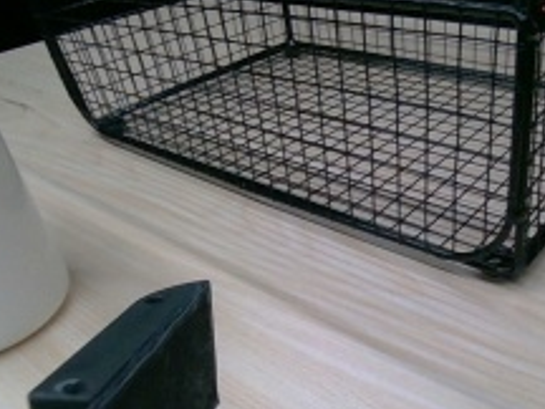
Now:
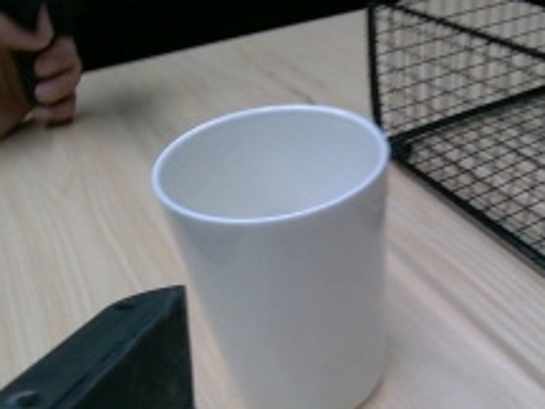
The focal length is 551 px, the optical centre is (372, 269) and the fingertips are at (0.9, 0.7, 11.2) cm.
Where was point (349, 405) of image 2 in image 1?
[29, 329]
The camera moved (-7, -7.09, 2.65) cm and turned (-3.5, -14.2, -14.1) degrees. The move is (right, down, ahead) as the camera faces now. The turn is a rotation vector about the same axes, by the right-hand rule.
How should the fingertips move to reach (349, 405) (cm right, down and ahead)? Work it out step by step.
In image 1: (29, 329)
Lens distortion: small
Corrected for the turn = (29, 329) rotated by (3.5, 14.2, 14.1) degrees = (195, 230)
Shift in y = 230 - 405 = -175 px
Pixels from centre = 230 - 269 = -39 px
Depth = (focal length * move down - pixels from centre * move ahead) / shift = (551 * (-7.09) - (-39) * 2.65) / (-175) = (-3906.59 - (-103.35)) / (-175) = -3803.24 / (-175) = 21.7 cm
Right of the camera = (x - centre x) * depth / focal length = (349 - 372) * 21.7 / 551 = -0.9 cm
Down from the camera = (y - centre y) * depth / focal length = (405 - 269) * 21.7 / 551 = 5.4 cm
From the fingertips = (right, down, depth) - fingertips = (-0.9, 5.4, 21.7) - (0.9, 0.7, 11.2) = (-1.8, 4.7, 10.5) cm
Between the fingers? no
